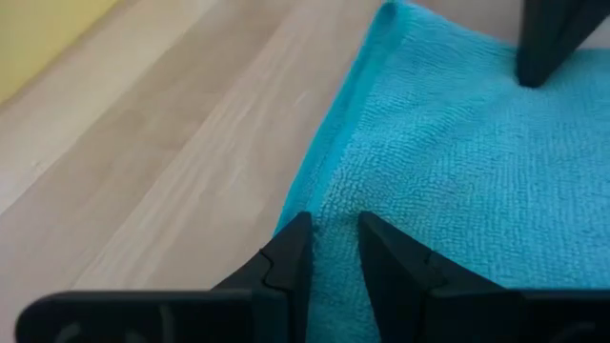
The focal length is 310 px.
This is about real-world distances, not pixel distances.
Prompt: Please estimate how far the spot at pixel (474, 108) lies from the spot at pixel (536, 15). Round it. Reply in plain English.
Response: Roughly 5 centimetres in a straight line.

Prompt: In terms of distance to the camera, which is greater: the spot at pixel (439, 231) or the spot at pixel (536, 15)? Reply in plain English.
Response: The spot at pixel (536, 15) is more distant.

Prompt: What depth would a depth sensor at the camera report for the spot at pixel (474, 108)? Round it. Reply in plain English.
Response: Its depth is about 13 centimetres.

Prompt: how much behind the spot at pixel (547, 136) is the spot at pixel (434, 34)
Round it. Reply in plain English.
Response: Roughly 2 centimetres farther from the camera.

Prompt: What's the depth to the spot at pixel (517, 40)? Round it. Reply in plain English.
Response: 14 centimetres from the camera.

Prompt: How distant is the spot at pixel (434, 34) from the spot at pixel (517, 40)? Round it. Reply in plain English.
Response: The distance is about 4 centimetres.

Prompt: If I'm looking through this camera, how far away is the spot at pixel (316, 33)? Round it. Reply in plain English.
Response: 15 centimetres.

